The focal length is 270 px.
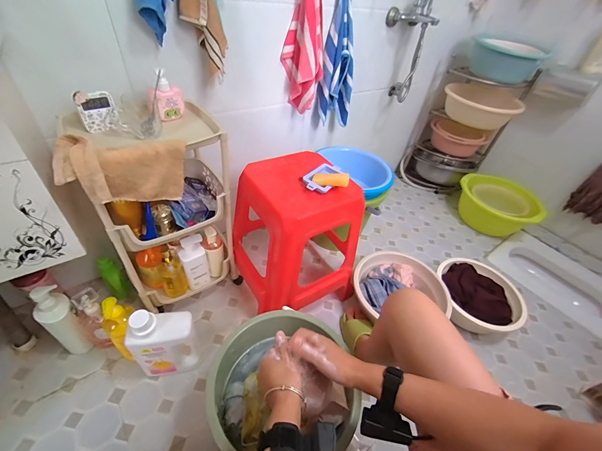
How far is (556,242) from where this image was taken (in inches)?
57.31

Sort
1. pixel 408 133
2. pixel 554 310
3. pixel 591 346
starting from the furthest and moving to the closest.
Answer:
pixel 408 133
pixel 554 310
pixel 591 346

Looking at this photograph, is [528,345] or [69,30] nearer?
[69,30]

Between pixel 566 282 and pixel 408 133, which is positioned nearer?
pixel 566 282

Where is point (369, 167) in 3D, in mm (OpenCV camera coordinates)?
(304, -257, 1212)

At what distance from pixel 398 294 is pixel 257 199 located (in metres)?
0.447

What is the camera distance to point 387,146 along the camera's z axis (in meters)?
1.702

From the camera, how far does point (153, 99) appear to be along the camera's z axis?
63.2 cm

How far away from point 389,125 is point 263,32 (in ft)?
3.117

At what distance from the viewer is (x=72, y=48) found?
24.74 inches

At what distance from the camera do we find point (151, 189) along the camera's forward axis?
592 mm

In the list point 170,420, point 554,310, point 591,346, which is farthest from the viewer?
point 554,310

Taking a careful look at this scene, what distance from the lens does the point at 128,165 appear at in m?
0.544

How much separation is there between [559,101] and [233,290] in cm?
172.4

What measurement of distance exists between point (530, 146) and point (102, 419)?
7.188ft

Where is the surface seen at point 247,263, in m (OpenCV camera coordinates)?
(-0.180, 0.127, 0.921)

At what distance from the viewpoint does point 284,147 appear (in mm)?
1118

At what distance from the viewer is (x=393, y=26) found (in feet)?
3.601

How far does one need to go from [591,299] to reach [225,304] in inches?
63.31

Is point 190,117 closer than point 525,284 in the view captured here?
Yes

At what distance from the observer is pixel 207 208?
2.617 ft

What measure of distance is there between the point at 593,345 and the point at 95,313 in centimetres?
169.6

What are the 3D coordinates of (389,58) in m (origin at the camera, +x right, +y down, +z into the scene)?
(0.395, -0.743, 1.222)
